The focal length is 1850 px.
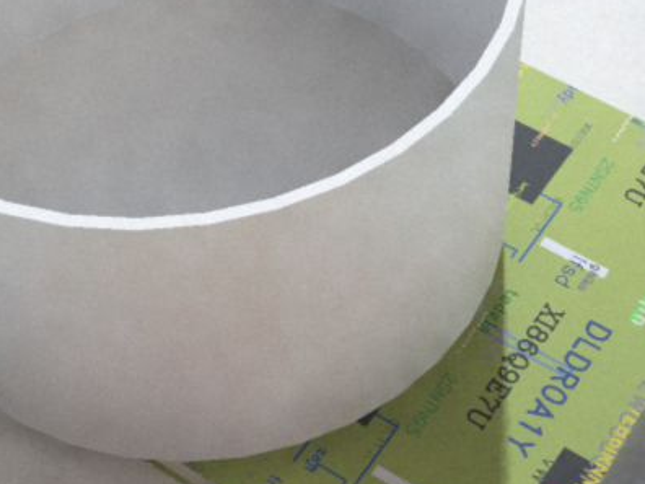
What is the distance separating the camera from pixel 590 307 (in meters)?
0.494

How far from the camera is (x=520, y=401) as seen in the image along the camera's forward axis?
0.478 meters

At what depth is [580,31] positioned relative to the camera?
566mm

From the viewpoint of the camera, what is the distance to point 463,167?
16.48 inches

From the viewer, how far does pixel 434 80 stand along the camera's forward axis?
0.526 metres

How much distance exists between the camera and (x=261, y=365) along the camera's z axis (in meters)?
0.427

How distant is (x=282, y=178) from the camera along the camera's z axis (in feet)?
1.661
